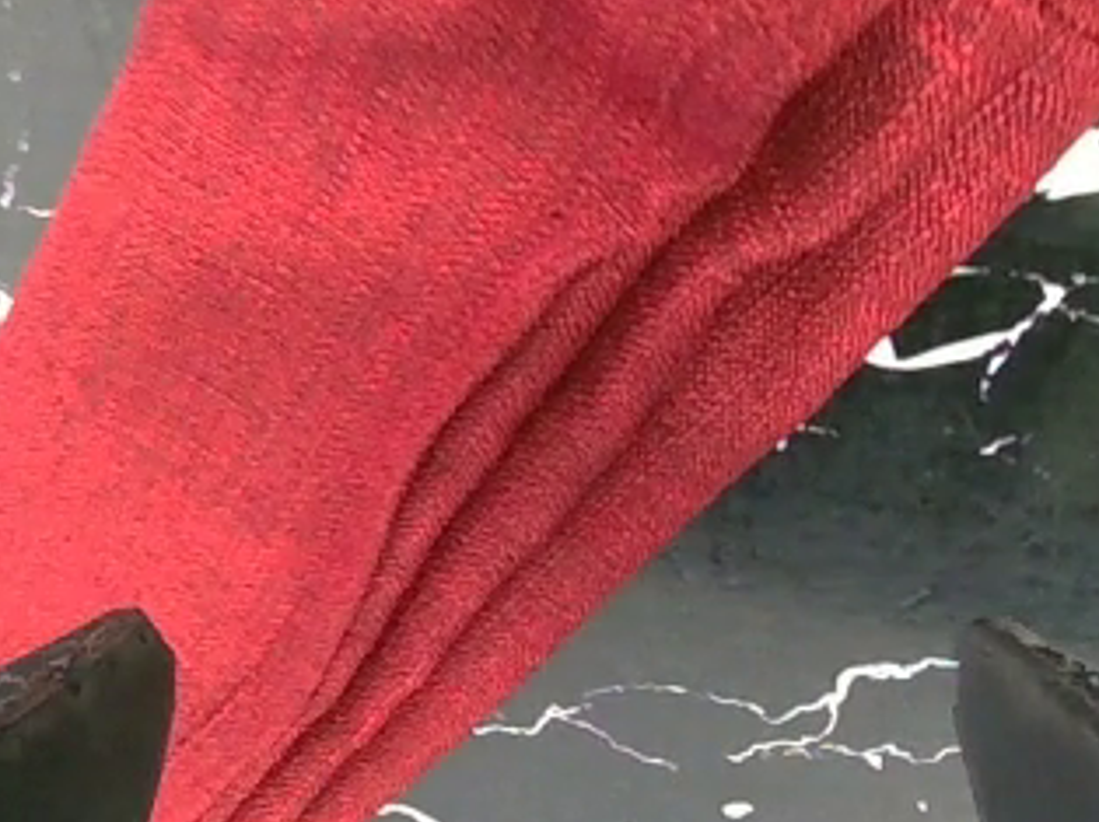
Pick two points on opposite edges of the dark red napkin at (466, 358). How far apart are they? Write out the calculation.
Physical span ≈ 8.9 cm
Opposite edges: (137, 35), (659, 547)
Span in the image = √((659 − 137)² + (547 − 35)²) = 731 px
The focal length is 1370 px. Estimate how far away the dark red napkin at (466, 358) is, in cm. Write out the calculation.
Distance from the camera = focal length × physical span / span in the image = 1370 × 8.9 / 731 = 16.7 cm
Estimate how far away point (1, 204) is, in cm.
20.0
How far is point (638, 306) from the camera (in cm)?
15.1
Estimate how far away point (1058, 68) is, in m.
0.129
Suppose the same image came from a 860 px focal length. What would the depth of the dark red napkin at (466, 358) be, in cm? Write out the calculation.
Distance from the camera = focal length × physical span / span in the image = 860 × 8.9 / 731 = 10.5 cm
